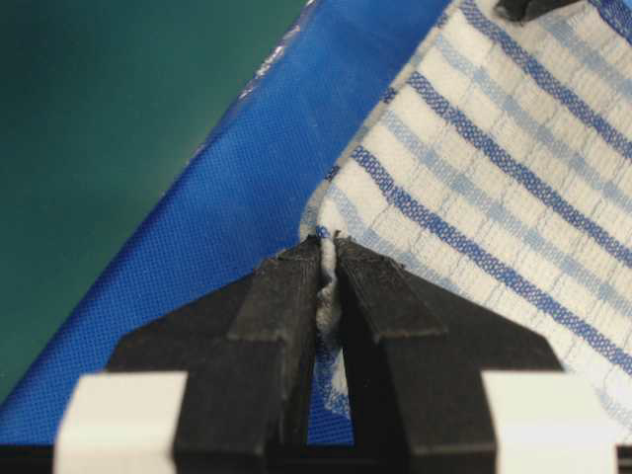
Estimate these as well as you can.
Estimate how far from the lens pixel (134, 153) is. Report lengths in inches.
8.0
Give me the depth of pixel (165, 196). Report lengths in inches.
8.3
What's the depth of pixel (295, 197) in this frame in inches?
8.2
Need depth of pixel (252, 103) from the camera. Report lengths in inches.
8.7
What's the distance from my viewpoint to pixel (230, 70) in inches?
8.5
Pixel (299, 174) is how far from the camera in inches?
8.3
